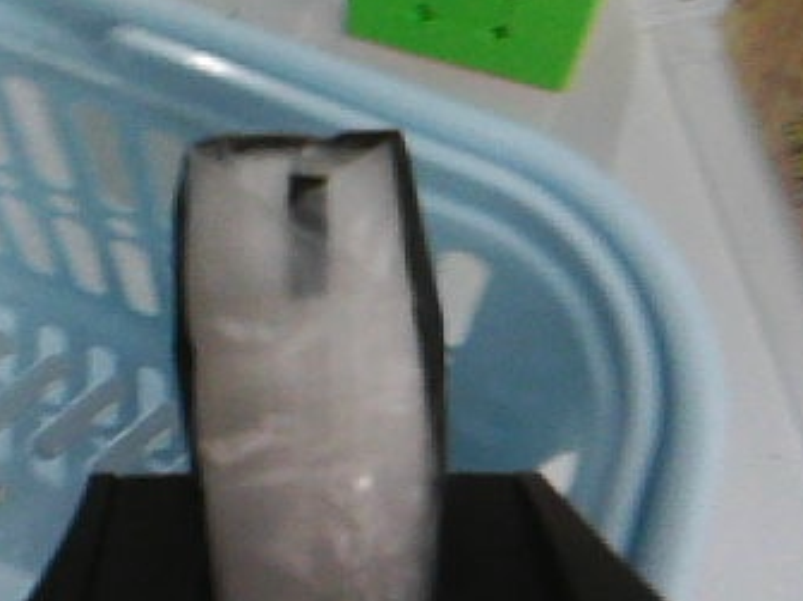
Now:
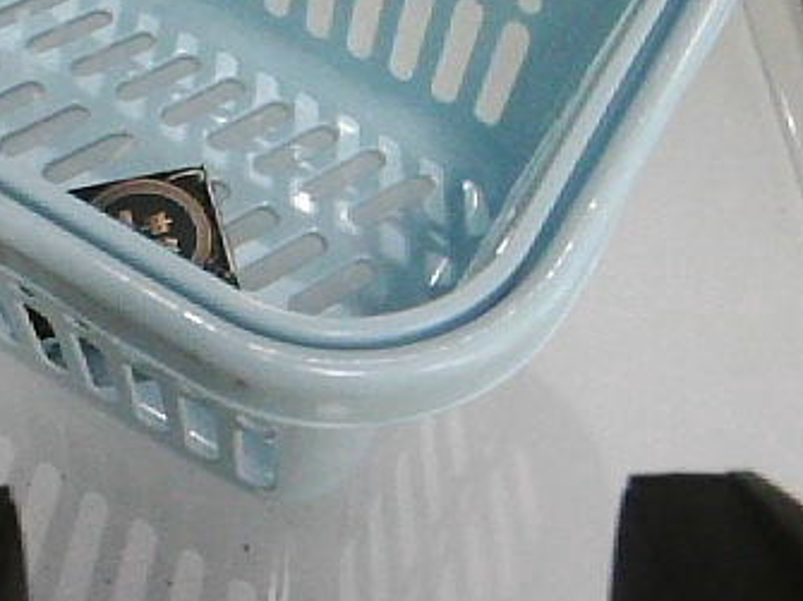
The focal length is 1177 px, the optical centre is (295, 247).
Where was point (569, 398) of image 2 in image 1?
out of view
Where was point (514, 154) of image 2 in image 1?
hidden
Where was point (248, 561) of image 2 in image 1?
out of view
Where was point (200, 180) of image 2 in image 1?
hidden
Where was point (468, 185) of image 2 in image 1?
hidden
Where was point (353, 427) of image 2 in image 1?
out of view
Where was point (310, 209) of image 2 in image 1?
hidden
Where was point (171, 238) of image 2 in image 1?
out of view
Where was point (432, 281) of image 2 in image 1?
out of view
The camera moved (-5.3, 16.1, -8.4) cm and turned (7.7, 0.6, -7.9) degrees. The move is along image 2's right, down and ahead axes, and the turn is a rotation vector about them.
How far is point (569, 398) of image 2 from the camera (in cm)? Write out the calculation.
In image 1: out of view, so can't triangulate
Depth ~ 43.2 cm
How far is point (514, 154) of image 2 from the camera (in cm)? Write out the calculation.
In image 1: hidden, so can't triangulate
Depth ~ 44.7 cm
